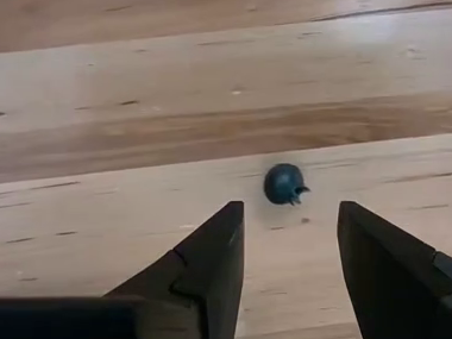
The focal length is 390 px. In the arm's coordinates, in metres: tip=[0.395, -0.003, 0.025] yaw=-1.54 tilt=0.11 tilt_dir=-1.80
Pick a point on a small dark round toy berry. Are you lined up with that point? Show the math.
Small dark round toy berry: at (286, 184)
Going straight down, the gripper lands at: (284, 180)
Offset right in the image ≈ 0.001 m
Offset up in the image ≈ -0.002 m
Image right, in the arm's axes = (cos(yaw), sin(yaw)) = (cos(-1.54), sin(-1.54)) = (0.031, -1.000)
Image up, in the arm's axes = (-sin(yaw), cos(yaw)) = (1.000, 0.031)
Move = offset right · image right + offset up · image up = 0.001 · (0.031, -1.000) + (-0.002) · (1.000, 0.031) = (-0.002, -0.001) m
Goal = tip + move = (0.395, -0.003) + (-0.002, -0.001) = (0.393, -0.004) m
Distance to move = √((-0.002)² + (-0.001)²) = 0.002 m
Lined up (within 0.02 m)? 0.002 < 0.02, so yes
